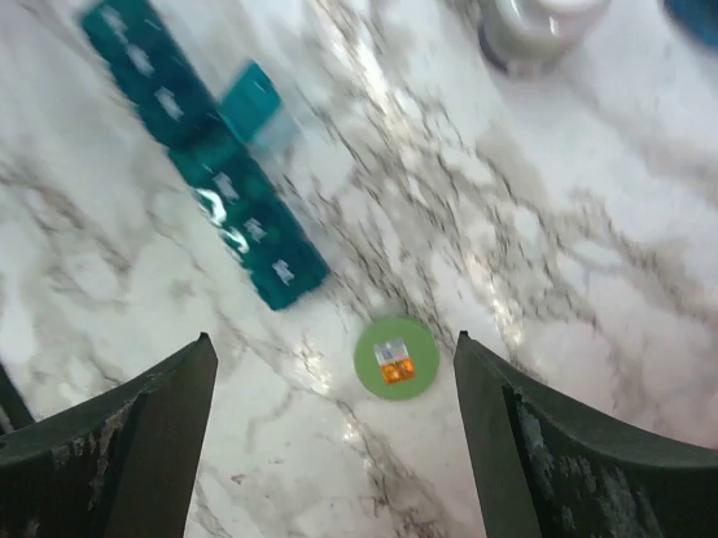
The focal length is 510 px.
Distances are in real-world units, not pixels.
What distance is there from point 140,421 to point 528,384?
0.252 ft

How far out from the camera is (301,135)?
0.302 meters

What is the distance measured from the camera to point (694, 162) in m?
0.283

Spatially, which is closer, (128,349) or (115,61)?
(115,61)

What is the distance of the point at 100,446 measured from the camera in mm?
79

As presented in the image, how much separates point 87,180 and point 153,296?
3.27 inches

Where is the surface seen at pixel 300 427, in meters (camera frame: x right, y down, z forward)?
(-0.038, 0.101, 0.322)

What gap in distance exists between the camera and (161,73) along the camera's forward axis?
11.08 inches

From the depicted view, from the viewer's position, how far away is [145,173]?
0.314 meters

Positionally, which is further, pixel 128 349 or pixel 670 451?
pixel 128 349

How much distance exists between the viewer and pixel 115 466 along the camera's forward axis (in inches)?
3.32

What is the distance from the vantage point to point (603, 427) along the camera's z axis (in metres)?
0.082

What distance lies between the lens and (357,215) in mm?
304

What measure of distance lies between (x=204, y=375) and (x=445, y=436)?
0.706ft

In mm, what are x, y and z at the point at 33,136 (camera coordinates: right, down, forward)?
(-206, -83, 319)

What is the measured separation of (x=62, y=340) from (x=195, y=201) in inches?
5.19

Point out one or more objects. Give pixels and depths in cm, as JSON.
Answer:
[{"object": "round green cap", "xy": [397, 355], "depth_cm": 29.4}]

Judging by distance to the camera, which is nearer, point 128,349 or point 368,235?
point 368,235
